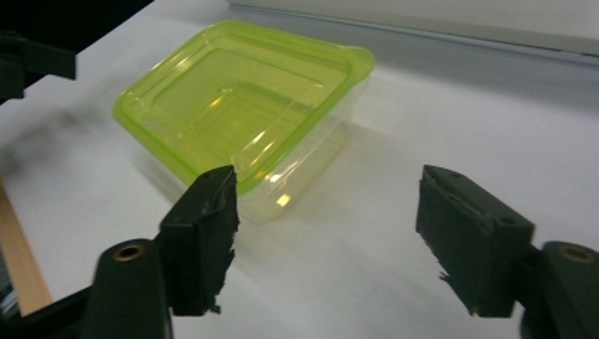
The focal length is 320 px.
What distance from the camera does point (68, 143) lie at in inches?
12.05

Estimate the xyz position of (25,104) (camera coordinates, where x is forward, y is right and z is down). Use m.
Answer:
(0.383, -0.330, -0.078)

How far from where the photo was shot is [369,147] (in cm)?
19.8

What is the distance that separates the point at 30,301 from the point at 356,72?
253 mm

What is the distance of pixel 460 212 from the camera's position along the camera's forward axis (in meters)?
0.074

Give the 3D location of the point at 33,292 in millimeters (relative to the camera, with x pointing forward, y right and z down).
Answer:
(213, -179, 83)

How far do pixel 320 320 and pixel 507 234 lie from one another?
10.8 cm

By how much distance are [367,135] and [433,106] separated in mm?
45

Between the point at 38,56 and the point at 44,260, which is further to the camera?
the point at 38,56

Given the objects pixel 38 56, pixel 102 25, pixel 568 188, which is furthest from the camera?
pixel 102 25

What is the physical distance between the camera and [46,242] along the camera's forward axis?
9.22 inches

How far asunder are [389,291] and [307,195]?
0.070 metres

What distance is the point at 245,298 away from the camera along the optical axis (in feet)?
0.541

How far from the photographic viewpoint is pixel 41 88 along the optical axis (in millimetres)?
398

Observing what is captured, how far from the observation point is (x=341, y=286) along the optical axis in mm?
154

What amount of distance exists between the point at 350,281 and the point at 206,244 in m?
0.101

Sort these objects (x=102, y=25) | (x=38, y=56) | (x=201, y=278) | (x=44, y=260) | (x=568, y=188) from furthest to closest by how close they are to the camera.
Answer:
(x=102, y=25), (x=38, y=56), (x=44, y=260), (x=568, y=188), (x=201, y=278)

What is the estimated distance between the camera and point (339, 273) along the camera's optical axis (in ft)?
0.517

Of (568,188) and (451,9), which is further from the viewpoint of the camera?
(451,9)

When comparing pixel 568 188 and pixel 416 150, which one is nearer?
pixel 568 188

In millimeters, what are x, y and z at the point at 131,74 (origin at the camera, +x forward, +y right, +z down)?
(352, -186, -106)

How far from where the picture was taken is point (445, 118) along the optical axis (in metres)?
0.193
